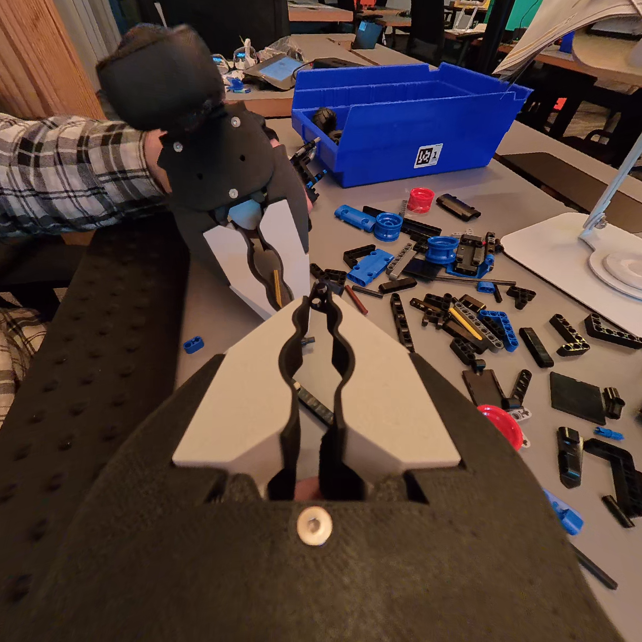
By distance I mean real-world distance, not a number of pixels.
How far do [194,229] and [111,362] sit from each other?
0.111 m

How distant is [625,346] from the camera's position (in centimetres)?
25.0

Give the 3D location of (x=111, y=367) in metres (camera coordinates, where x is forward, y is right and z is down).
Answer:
(0.201, -0.147, 0.033)

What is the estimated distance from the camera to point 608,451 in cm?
18.8

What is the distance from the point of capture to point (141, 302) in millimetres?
246

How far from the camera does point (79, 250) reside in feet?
1.488

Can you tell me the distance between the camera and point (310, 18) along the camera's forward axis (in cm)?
141.0

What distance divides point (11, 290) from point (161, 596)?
591 mm

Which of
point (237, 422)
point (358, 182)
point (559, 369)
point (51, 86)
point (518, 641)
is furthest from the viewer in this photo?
point (51, 86)

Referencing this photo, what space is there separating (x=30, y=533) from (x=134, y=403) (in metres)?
0.072

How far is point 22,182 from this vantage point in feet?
0.867

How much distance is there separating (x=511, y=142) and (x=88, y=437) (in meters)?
0.767

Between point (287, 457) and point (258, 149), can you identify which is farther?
point (258, 149)

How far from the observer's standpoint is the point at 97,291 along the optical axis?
250 mm

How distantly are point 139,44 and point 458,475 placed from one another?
16.9 cm

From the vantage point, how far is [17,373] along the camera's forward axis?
0.869 ft

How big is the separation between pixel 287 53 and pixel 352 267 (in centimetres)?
84.6

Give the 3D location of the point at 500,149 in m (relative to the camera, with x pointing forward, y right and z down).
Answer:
(0.550, 0.334, -0.319)

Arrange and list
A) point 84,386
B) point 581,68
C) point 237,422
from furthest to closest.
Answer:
point 581,68
point 84,386
point 237,422

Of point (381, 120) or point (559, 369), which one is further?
point (381, 120)

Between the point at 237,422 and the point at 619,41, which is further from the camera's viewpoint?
the point at 619,41

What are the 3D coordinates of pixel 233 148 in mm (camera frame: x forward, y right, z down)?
(190, -57, -112)

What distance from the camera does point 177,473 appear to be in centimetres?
6.0
